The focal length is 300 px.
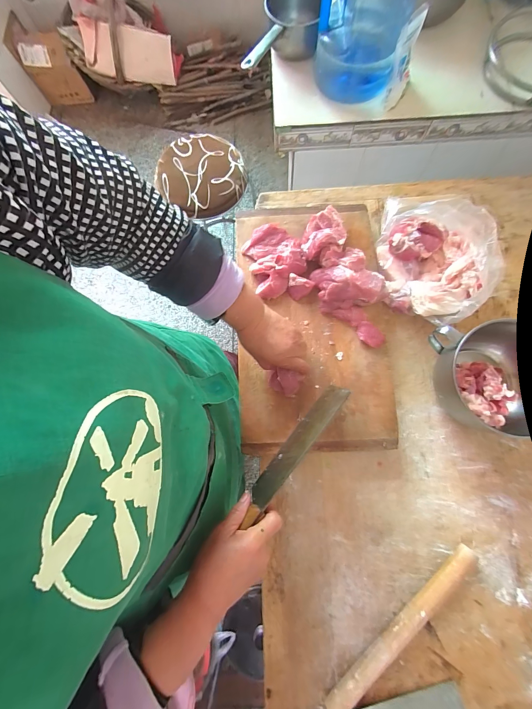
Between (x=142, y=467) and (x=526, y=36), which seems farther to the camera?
(x=526, y=36)

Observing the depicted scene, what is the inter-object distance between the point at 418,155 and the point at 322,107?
0.310m

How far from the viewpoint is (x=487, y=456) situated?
19.25 inches

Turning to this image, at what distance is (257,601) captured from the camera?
3.595 ft

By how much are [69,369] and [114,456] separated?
5.3cm

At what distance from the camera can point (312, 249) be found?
1.604 feet

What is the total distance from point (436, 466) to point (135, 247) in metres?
0.531

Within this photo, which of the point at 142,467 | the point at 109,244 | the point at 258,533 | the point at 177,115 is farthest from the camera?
the point at 177,115

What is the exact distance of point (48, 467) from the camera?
5.17 inches

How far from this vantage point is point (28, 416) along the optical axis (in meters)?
0.135

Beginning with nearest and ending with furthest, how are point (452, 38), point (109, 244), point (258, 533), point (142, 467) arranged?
point (142, 467)
point (109, 244)
point (258, 533)
point (452, 38)

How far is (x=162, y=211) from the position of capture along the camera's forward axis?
11.95 inches

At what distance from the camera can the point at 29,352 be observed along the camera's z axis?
0.150m

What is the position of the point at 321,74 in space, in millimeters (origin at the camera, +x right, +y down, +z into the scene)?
(141, -712, 765)

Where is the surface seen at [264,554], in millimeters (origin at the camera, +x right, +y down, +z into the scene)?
(-2, 215, 324)

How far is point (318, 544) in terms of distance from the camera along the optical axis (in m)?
0.468

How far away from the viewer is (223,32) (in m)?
1.558

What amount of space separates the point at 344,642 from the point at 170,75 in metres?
2.155

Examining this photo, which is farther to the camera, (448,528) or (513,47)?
(513,47)

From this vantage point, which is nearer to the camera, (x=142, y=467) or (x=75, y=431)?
(x=75, y=431)

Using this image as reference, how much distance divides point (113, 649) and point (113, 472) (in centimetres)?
21.3

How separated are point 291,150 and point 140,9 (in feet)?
5.279

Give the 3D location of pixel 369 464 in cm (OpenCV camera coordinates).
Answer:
(16.9, 17.9, 49.2)
